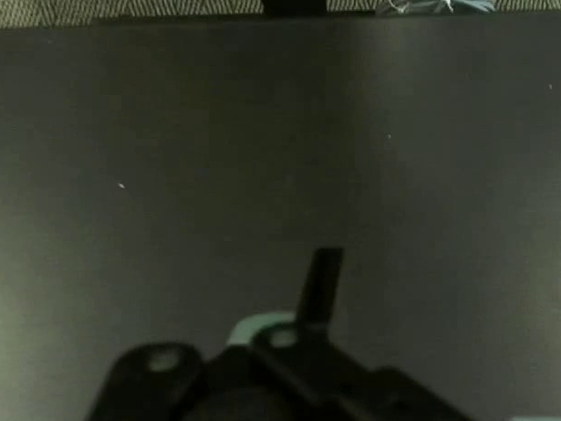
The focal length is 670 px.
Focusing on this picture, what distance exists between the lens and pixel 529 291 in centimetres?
36.1

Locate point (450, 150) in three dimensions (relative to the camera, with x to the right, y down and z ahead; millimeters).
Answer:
(94, -34, 364)

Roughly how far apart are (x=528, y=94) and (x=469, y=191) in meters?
0.065

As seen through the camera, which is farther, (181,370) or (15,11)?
(15,11)

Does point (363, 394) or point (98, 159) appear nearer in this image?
point (363, 394)

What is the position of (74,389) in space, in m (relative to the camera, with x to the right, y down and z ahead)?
(-0.105, 0.093, 0.381)

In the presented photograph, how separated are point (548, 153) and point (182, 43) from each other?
211 millimetres

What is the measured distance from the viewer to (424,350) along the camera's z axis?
1.203 feet

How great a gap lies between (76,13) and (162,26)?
32.09 inches

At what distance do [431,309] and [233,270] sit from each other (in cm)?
11.0

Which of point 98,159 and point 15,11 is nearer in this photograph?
point 98,159

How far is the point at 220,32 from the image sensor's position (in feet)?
1.216

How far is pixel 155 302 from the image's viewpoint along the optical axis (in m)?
0.377

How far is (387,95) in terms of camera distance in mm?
365

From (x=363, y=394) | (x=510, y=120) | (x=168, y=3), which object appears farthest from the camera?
(x=168, y=3)

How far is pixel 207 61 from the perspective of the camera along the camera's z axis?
1.221 feet

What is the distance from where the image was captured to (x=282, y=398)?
0.353 ft

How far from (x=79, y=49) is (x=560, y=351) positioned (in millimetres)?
309

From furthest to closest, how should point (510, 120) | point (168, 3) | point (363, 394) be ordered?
point (168, 3) → point (510, 120) → point (363, 394)

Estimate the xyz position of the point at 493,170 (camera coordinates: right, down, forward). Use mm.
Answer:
(120, -22, 362)

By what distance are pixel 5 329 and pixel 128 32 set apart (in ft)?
0.551

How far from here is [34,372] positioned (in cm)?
38.2

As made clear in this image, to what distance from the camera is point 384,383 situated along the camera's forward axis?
3.84 inches
